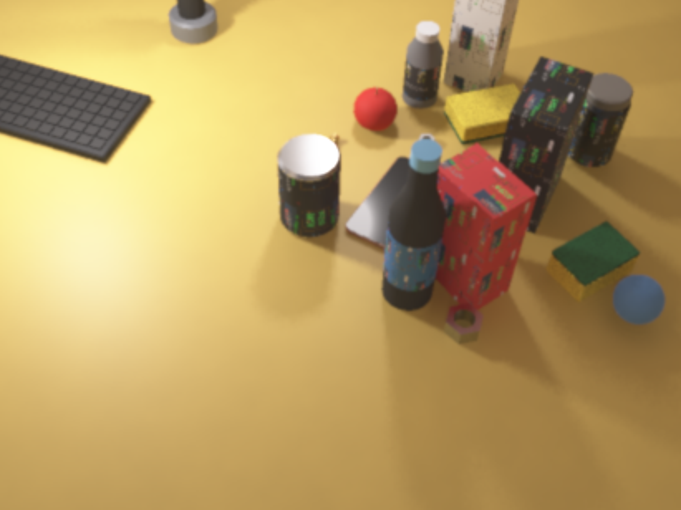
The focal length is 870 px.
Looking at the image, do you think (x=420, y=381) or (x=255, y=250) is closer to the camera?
(x=420, y=381)

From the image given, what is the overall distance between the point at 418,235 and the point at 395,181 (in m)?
0.234

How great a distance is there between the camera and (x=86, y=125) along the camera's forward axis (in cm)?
115.4

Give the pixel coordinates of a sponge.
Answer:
(592, 260)

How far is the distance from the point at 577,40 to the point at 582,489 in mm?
729

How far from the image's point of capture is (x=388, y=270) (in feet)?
3.169

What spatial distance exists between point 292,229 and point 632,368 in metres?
0.423

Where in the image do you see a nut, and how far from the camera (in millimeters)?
(466, 315), 988 millimeters

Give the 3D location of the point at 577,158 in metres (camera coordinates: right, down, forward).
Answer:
(0.313, -0.128, 1.142)

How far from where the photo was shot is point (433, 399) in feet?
3.057

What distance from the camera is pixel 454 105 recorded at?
3.853 ft

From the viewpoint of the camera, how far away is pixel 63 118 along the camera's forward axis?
1161mm

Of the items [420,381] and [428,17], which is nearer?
[420,381]

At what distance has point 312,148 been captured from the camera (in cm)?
100.7

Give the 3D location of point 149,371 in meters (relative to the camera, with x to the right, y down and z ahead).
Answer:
(-0.205, 0.126, 0.945)

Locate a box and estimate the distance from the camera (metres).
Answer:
[484,10], 1.126 metres

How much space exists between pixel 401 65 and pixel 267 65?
0.196 m

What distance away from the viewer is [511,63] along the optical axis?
1.281 meters

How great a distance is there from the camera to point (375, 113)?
1144mm
